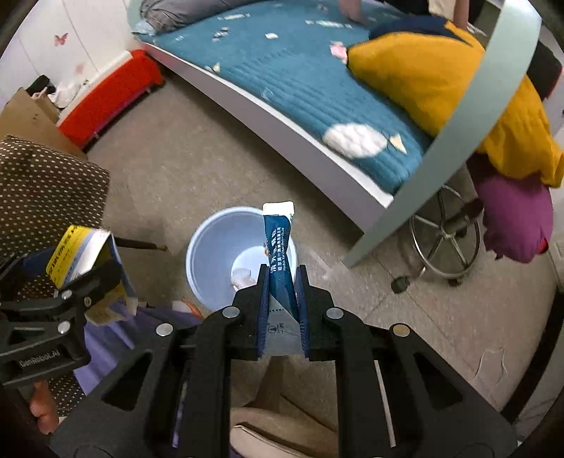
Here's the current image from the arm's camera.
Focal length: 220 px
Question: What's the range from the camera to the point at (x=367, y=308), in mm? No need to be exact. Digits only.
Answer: 610

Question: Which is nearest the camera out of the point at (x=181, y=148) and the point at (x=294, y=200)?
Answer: point at (x=294, y=200)

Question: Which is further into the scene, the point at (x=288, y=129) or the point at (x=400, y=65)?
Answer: point at (x=288, y=129)

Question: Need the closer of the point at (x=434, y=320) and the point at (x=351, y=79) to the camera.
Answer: point at (x=351, y=79)

